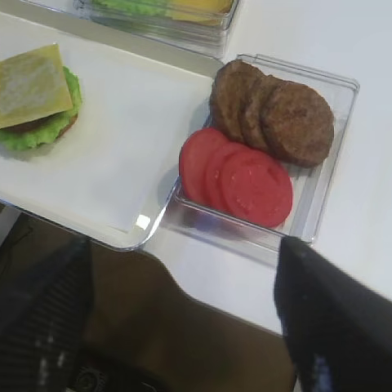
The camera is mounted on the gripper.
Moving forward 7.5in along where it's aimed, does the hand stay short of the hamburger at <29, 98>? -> Yep
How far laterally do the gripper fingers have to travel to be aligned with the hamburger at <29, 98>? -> 163mm to the left
